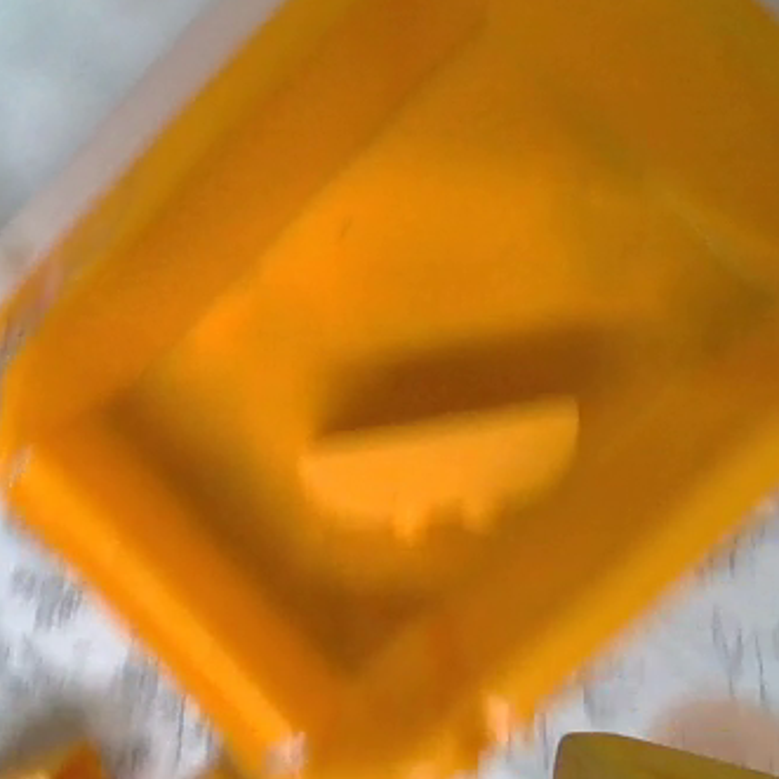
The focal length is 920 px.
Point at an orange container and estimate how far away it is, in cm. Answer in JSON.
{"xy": [182, 469], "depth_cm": 25.0}
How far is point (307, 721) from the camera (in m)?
0.210
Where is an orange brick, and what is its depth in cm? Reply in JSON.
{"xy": [441, 462], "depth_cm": 20.6}
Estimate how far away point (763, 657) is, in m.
0.226
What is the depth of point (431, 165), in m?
0.235
